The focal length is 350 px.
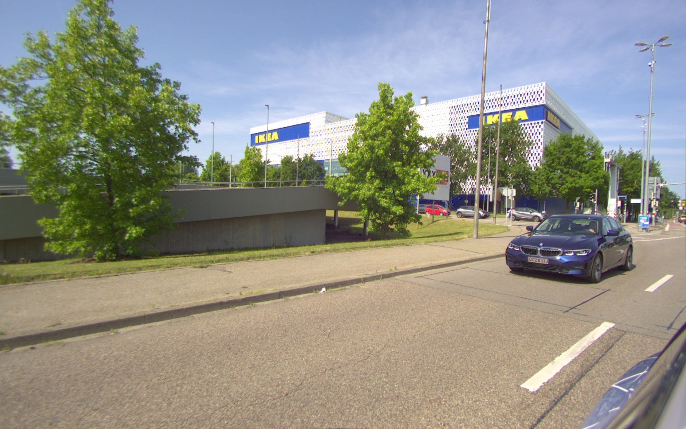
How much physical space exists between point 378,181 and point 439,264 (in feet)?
28.1

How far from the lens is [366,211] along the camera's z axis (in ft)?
60.9

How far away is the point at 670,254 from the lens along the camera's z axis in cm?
1309

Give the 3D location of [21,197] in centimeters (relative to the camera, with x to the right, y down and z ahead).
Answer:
(-993, -38, 1110)

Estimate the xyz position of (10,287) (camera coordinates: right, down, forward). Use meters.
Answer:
(-5.02, 1.14, 5.43)

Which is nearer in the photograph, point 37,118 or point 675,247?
point 37,118

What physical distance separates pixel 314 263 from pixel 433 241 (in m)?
6.85

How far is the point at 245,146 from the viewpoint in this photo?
63.2m

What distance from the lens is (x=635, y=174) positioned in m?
63.8

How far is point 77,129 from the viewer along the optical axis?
8865mm

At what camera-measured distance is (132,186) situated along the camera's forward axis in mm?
10424

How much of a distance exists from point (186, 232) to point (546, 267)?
44.8ft

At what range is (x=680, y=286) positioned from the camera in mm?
7127

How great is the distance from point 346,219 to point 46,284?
36.7 meters

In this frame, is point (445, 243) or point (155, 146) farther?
point (445, 243)

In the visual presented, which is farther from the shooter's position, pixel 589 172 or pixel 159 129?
pixel 589 172

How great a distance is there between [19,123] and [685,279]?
16.1 meters

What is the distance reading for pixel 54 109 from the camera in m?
10.3

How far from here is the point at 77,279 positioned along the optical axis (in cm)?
596

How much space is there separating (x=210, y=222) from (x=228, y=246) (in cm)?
146

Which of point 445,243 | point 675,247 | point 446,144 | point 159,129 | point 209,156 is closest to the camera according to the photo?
point 159,129

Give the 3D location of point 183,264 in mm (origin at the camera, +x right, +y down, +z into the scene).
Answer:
(-3253, 1091, 7460)

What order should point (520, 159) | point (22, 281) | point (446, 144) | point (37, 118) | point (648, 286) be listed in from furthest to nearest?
point (446, 144), point (520, 159), point (37, 118), point (648, 286), point (22, 281)
